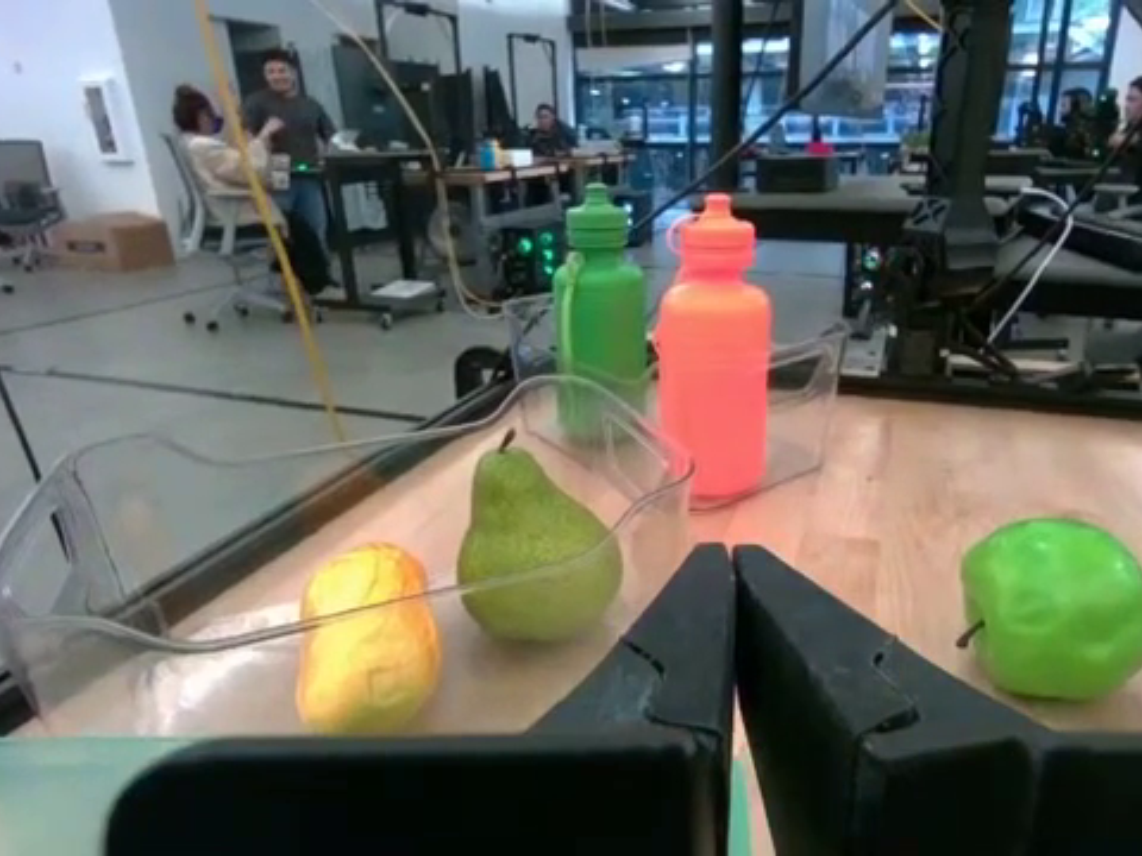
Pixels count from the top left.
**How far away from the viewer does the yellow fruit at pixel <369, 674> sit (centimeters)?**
29.7 centimeters.

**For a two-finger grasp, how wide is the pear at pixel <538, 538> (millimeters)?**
79 millimeters.

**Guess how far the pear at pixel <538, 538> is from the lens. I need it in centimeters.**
35.2 centimeters.

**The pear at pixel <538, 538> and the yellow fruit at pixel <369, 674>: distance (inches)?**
3.6 inches.

